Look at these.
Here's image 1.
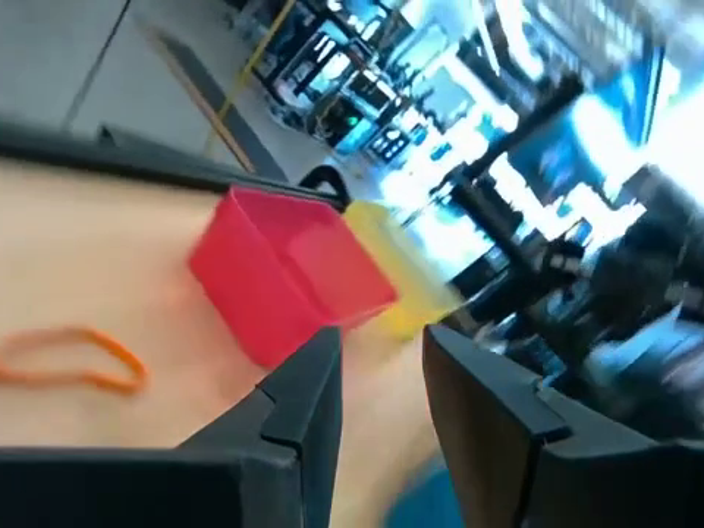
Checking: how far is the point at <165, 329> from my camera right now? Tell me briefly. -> About 0.30 metres.
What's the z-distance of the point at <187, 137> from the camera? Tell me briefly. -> 2.61 metres, roughly.
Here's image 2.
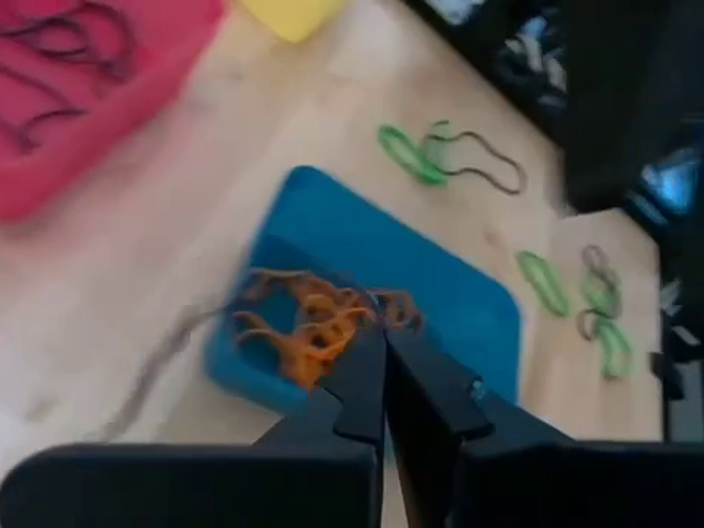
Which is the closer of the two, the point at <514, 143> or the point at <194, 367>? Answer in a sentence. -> The point at <194, 367> is nearer.
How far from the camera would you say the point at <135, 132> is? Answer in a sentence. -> That's 0.30 metres.
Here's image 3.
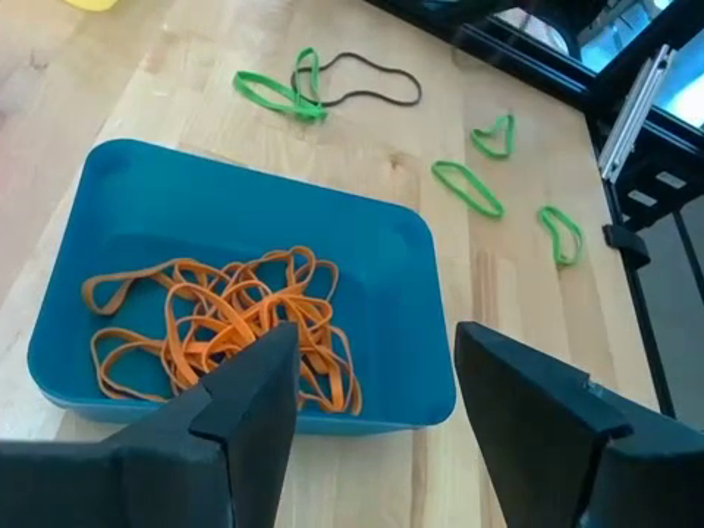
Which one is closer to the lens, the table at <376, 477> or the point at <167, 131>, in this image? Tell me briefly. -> The table at <376, 477>, by the look of it.
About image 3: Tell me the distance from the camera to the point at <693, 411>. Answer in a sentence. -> The camera is 1.70 metres from the point at <693, 411>.
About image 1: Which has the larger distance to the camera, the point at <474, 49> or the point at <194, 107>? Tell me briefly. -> Probably the point at <474, 49>.
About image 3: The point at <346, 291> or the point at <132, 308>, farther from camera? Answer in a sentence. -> My answer is the point at <346, 291>.
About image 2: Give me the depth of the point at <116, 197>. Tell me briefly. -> 0.28 metres or so.
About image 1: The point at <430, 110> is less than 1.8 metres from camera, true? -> no
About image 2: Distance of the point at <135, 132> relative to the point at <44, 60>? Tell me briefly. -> Close to 0.07 metres.
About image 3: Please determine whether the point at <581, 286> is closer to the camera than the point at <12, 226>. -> no
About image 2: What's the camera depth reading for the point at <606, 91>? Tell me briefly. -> Around 0.08 metres.
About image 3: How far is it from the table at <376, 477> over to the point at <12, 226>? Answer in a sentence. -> They're about 0.24 metres apart.
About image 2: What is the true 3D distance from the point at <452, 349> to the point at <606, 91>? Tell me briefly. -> ~0.29 metres
